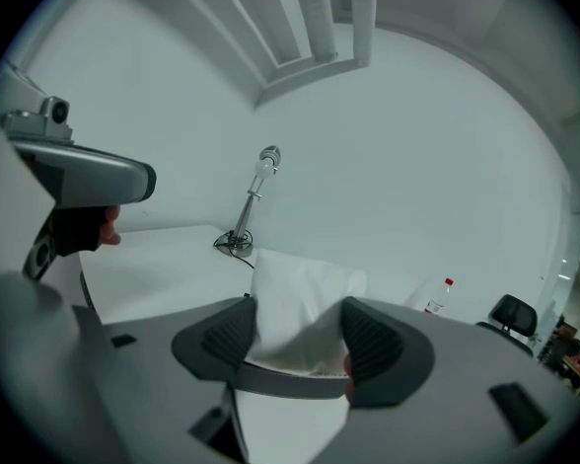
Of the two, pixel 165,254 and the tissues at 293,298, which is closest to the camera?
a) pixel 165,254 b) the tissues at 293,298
b
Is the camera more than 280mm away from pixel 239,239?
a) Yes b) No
a
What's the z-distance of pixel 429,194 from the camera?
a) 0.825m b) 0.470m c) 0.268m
b
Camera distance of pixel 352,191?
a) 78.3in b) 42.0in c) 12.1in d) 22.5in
d
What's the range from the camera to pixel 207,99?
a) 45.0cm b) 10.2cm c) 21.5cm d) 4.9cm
a
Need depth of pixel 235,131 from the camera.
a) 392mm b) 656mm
b
